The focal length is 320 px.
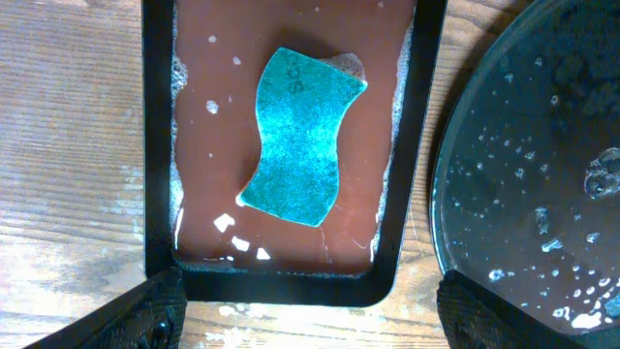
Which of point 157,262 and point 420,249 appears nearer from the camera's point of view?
point 157,262

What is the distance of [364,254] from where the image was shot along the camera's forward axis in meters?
0.279

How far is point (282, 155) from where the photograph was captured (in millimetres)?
225

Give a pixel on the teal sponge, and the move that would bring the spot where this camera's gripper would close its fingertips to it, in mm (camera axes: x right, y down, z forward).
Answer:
(294, 141), offset (-11, -57, 127)

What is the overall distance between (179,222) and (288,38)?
16.7 cm

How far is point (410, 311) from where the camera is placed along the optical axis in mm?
304

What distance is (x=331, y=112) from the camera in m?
0.220

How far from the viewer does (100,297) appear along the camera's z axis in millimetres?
269

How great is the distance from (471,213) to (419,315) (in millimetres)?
114

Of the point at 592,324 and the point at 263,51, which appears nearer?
the point at 263,51

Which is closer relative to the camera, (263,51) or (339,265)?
(263,51)

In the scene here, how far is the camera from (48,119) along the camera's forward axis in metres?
0.230

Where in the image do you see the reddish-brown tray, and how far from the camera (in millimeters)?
[159,145], 227 millimeters

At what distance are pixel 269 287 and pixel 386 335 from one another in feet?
0.429

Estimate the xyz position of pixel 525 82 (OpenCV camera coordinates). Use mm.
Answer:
(172, -74, 250)

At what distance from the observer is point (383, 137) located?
25.4 cm

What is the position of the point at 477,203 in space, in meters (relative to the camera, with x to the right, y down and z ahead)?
(0.145, 0.025, 0.273)

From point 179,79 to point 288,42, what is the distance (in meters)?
0.083

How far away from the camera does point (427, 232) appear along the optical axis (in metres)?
0.285
